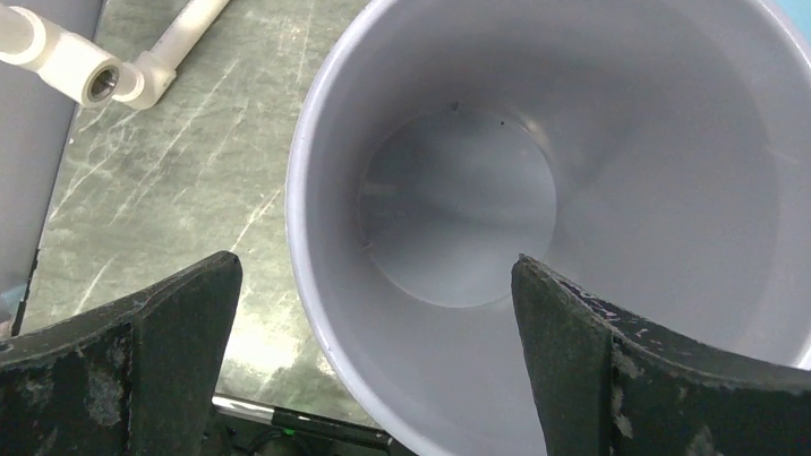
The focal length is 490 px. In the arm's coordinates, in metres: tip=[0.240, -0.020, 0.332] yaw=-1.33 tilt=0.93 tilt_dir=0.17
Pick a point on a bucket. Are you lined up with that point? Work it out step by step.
Bucket: at (570, 111)
Where the gripper would land if it went straight down: (356, 237)
Gap right in the picture ≈ 0.169 m
Gap up in the picture ≈ 0.107 m
Picture right, in the arm's axes = (cos(yaw), sin(yaw)) = (cos(-1.33), sin(-1.33)) = (0.238, -0.971)
Picture up, in the arm's axes = (-sin(yaw), cos(yaw)) = (0.971, 0.238)
Move = gap right * picture right + gap up * picture up = 0.169 * (0.238, -0.971) + 0.107 * (0.971, 0.238) = (0.144, -0.139) m
Target = tip + move = (0.240, -0.020) + (0.144, -0.139) = (0.384, -0.159) m
Length of the move = sqrt(0.144^2 + (-0.139)^2) = 0.200 m
Lined up (within 0.02 m)? 0.200 >= 0.02, so no
